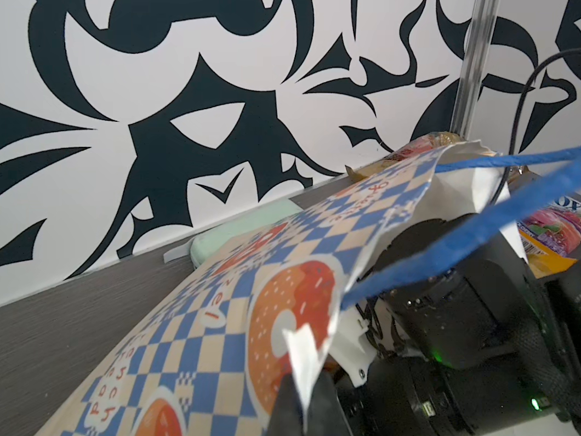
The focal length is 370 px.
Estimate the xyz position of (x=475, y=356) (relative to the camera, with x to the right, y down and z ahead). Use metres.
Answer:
(0.096, 0.066, 0.192)

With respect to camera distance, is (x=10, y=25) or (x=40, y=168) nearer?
(x=10, y=25)

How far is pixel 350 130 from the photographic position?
0.717 metres

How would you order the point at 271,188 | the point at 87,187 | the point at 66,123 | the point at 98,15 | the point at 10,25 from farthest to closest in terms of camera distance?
the point at 271,188
the point at 87,187
the point at 66,123
the point at 98,15
the point at 10,25

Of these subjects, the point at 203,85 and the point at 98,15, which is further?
the point at 203,85

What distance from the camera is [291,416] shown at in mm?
79

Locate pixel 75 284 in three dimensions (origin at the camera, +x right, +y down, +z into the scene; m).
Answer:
(-0.295, 0.084, 0.524)

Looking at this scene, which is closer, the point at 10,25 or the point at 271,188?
the point at 10,25

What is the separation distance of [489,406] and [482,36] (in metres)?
0.769

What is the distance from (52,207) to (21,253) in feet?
0.238

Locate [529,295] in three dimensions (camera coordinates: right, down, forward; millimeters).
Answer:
(116, 35, 178)

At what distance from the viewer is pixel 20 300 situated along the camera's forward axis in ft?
1.659

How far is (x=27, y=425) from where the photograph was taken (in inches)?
15.18

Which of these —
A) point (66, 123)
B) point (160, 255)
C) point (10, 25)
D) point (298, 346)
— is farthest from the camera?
point (160, 255)

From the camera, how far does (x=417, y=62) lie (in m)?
0.722

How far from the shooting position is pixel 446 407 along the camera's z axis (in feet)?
0.716

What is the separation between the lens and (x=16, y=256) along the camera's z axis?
514 mm

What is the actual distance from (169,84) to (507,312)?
1.579 ft

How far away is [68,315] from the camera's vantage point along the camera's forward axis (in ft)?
1.588

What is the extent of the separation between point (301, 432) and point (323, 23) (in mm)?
610

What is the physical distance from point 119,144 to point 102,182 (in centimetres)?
5.7

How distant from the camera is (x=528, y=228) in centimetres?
53.4

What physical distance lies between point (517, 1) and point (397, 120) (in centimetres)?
30.8
